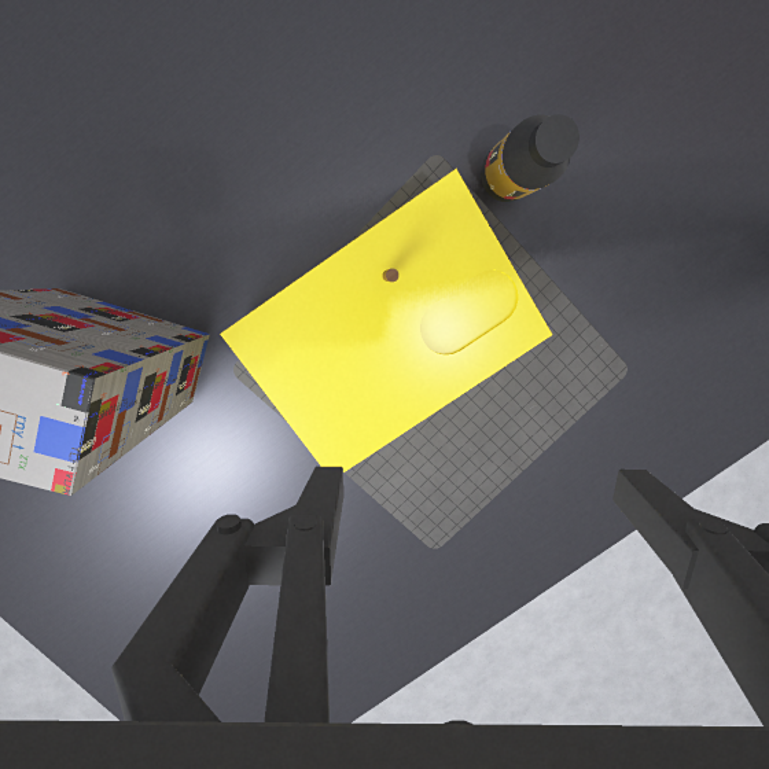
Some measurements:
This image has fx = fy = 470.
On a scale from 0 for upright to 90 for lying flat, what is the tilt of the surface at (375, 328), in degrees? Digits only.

90

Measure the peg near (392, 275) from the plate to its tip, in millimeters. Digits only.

39

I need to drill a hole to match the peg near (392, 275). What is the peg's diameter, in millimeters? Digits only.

9

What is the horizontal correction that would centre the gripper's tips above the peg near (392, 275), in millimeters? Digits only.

54

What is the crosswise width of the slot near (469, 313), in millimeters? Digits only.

42

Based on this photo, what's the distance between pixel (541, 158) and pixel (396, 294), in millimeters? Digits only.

134

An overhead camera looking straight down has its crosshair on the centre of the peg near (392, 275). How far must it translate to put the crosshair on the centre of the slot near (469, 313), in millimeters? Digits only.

69

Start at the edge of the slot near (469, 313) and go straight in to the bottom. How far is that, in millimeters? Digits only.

5

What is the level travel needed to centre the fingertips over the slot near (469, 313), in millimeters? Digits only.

63

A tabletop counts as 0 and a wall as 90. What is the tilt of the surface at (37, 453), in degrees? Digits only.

0

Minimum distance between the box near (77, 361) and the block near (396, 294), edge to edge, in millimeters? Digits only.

31

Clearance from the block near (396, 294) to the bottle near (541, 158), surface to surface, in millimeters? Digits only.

35

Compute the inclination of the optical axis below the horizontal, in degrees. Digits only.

77

